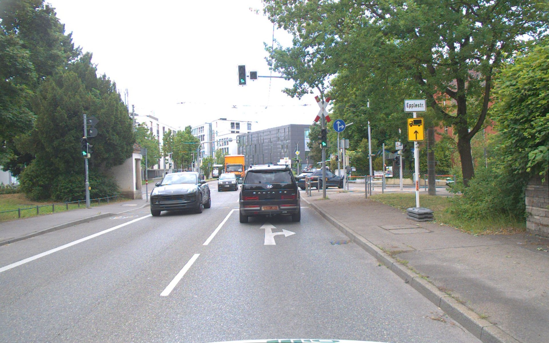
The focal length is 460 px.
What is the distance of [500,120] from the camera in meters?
8.65

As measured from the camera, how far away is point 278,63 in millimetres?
17723

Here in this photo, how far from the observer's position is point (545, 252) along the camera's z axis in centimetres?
733

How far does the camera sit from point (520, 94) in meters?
7.95

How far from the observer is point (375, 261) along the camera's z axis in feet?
26.2

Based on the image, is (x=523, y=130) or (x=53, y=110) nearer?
(x=523, y=130)

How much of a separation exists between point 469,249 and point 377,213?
605 centimetres

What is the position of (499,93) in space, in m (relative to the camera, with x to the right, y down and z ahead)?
(4.15, -1.35, 8.68)

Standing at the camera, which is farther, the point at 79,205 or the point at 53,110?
the point at 53,110

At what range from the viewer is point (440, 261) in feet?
23.2

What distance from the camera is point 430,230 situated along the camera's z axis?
33.4 feet

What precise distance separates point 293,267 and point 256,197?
572cm

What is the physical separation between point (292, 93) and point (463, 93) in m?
7.05

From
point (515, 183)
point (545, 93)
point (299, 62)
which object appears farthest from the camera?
point (299, 62)

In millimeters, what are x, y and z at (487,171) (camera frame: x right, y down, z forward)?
(4628, 53, 10266)

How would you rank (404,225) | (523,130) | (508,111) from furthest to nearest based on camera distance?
1. (404,225)
2. (508,111)
3. (523,130)

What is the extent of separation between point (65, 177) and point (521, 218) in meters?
23.2

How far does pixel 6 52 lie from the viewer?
1323 cm

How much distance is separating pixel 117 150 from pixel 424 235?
834 inches

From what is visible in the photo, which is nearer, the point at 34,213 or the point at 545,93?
the point at 545,93

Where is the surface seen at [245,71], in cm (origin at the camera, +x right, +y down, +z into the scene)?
(-160, -441, 2203)

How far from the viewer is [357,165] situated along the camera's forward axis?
166 ft

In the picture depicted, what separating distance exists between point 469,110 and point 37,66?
1661 centimetres
